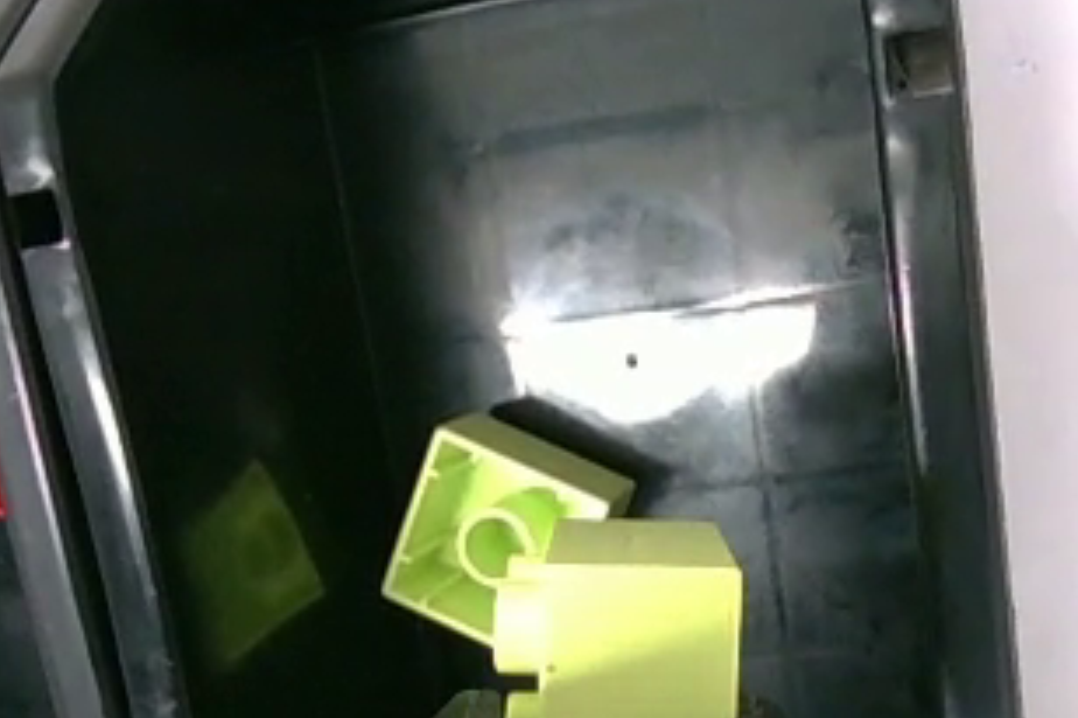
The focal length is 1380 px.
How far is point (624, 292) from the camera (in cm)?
23.7
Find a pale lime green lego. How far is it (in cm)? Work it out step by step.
Location: (491, 495)
Endpoints: (456, 628), (542, 443)
Size in pixels = √((542 - 456)² + (628 - 443)²) = 204 px
Physical size ≈ 3.4 cm
Distance from the camera = focal length × physical size / size in pixels = 1380 × 3.4 / 204 = 23.0 cm
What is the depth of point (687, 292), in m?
0.23
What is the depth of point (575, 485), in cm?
22.1
